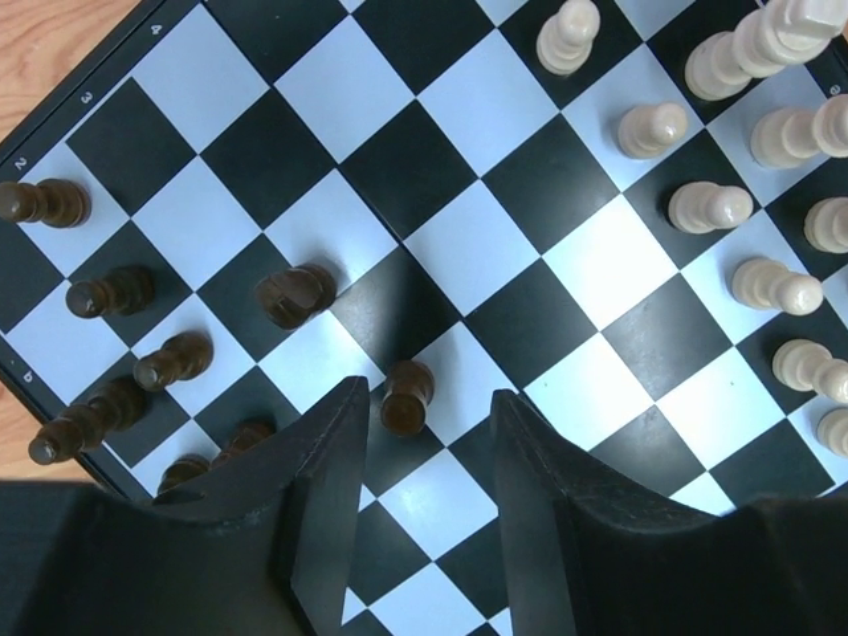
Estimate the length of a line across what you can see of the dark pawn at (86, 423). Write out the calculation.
Real size ≈ 1.4 cm
Edges: (75, 405), (99, 444)
Size in pixels = √((99 - 75)² + (444 - 405)²) = 46 px
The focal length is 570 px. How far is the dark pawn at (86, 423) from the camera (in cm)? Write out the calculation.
Distance = focal length · real size / size in pixels = 570 · 1.4 / 46 = 17.3 cm
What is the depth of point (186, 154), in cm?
18.2
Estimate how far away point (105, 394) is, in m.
0.186
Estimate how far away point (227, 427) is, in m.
0.199
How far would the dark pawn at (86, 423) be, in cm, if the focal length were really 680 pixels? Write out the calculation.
Distance = focal length · real size / size in pixels = 680 · 1.4 / 46 = 20.7 cm
